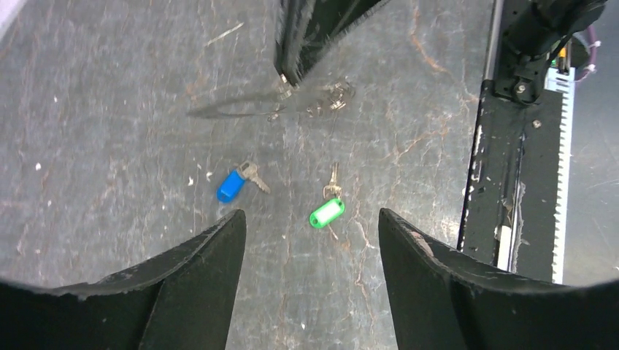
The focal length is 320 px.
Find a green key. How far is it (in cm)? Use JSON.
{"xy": [325, 214], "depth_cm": 39.6}
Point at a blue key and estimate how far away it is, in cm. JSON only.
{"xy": [228, 189], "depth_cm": 39.7}
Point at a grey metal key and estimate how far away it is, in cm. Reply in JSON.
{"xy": [331, 189], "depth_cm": 40.9}
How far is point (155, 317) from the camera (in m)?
0.066
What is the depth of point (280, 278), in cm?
37.8
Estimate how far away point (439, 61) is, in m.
0.467
